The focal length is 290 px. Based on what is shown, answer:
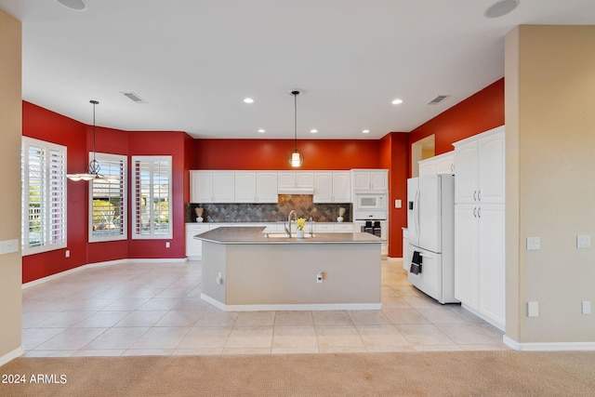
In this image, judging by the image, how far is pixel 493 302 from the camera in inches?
126

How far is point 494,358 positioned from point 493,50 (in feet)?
10.0

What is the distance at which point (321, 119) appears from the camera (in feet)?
18.6

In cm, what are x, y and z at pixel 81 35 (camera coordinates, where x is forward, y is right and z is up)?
(281, -208, 157)

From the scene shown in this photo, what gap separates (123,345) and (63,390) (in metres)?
0.66

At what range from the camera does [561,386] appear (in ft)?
7.30

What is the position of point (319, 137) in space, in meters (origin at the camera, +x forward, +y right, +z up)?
(7.23, 0.54, 1.52)

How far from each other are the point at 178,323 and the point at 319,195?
4.55 m

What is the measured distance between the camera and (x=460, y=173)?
375 cm

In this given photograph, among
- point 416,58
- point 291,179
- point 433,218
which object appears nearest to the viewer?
point 416,58

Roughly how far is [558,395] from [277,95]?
14.2 feet

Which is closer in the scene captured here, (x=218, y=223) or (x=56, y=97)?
(x=56, y=97)

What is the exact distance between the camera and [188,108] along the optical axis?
16.4 feet

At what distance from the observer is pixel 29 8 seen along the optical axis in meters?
2.44

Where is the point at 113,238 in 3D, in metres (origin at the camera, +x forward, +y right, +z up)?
(6.35, -3.99, -0.87)

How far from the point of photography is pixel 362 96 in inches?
174

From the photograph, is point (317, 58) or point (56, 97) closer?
point (317, 58)

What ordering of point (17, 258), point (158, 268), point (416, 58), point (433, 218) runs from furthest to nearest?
point (158, 268) → point (433, 218) → point (416, 58) → point (17, 258)

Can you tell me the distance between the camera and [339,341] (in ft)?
9.64

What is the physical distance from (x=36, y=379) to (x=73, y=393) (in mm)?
453

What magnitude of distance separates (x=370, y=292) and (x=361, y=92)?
281cm

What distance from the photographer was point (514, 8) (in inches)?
96.2
